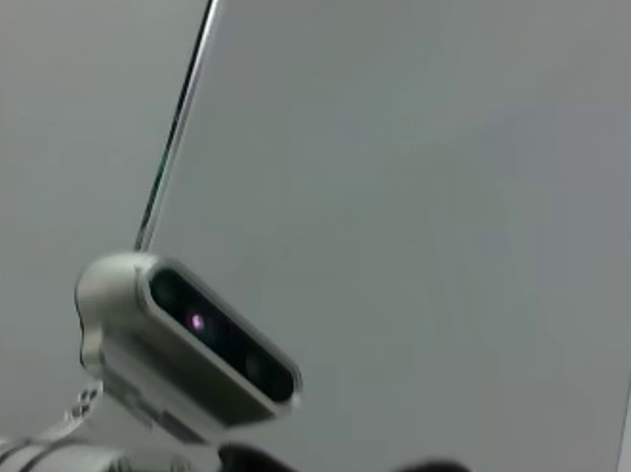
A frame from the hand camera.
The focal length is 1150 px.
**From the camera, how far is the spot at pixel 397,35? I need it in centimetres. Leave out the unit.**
81.7

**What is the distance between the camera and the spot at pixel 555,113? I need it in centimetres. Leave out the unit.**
86.2

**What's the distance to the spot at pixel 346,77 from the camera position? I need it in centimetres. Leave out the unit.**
79.6

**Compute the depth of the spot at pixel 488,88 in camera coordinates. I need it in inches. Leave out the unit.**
33.1

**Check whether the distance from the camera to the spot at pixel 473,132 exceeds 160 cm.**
Nope.

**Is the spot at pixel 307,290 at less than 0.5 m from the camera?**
Nope.

